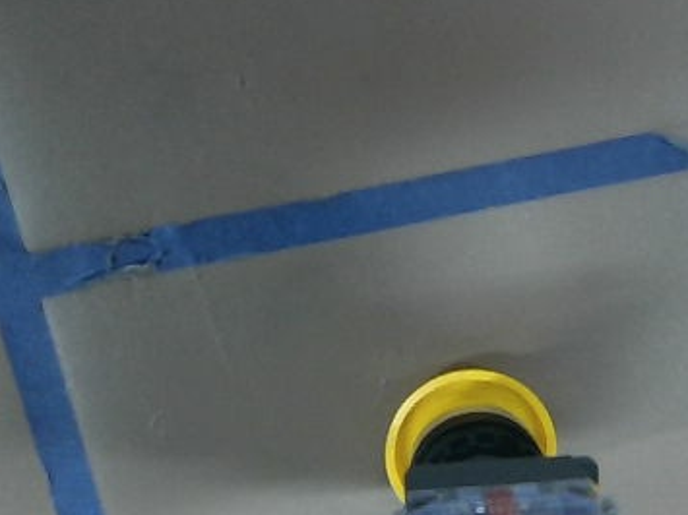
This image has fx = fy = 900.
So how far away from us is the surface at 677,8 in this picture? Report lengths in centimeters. 18.9
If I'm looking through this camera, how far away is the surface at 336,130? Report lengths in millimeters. 195
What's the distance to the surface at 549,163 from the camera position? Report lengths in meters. 0.195
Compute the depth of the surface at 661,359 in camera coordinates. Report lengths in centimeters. 20.4
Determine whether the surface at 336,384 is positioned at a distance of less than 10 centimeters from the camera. No.
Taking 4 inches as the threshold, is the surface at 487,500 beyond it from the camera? Yes.
